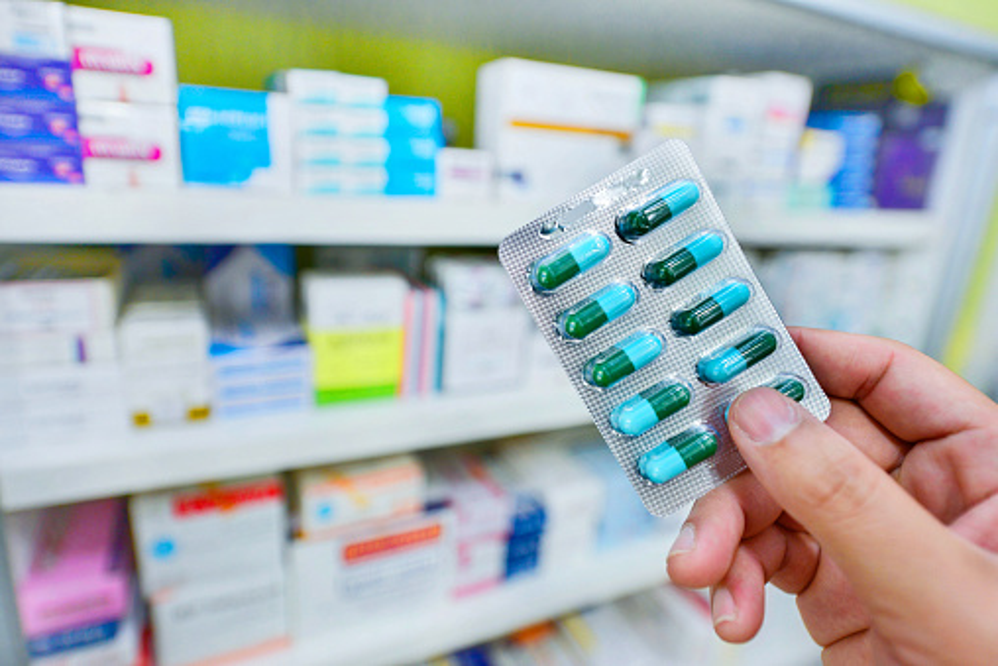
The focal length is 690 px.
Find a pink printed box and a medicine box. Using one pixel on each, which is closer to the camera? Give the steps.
Pink printed box: at (77, 570), depth: about 47.7 cm
Medicine box: at (554, 124), depth: about 55.6 cm
Comparison: 47.7 < 55.6
Answer: pink printed box
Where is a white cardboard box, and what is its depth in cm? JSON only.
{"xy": [372, 572], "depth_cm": 57.3}
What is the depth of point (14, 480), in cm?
42.3
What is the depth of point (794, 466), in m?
0.303
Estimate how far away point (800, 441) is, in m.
0.304
